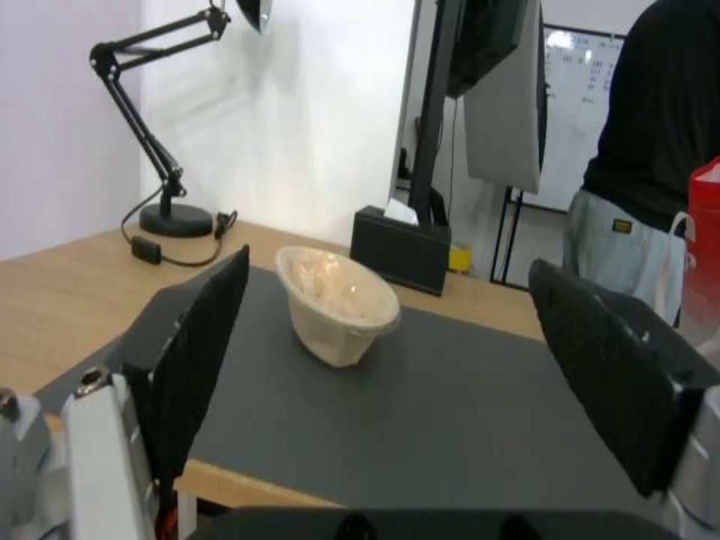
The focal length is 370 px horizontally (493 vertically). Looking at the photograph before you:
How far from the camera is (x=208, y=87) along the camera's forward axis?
3.039 ft

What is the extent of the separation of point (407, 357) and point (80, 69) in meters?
0.846

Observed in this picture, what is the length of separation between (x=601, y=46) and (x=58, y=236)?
3.060 meters

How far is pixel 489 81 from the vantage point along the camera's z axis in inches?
73.96

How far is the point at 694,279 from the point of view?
1.399 ft

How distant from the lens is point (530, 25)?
159.3 centimetres

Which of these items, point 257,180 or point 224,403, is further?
point 257,180

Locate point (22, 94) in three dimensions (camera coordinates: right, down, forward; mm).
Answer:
(-642, -255, 690)

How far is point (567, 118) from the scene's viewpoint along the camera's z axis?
257.5cm

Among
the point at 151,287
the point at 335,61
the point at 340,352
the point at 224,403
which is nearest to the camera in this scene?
the point at 224,403

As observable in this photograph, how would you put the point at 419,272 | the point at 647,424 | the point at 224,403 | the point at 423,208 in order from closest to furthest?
the point at 647,424
the point at 224,403
the point at 419,272
the point at 423,208

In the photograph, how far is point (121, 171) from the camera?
0.937 m

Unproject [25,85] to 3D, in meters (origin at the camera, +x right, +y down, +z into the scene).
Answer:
(-0.640, -0.269, 0.693)

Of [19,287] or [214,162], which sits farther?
[214,162]

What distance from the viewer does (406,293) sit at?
0.717 metres

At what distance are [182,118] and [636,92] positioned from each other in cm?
138.6

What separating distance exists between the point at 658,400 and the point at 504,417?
38.3cm

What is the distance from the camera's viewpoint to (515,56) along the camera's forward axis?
66.77 inches

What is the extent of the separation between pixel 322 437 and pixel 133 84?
926 mm

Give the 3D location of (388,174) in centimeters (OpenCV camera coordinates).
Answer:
(7.1, -18.0, 89.8)

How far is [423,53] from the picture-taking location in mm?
2685

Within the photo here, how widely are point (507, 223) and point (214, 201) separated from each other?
2.391 metres

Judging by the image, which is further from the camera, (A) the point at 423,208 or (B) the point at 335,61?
(A) the point at 423,208
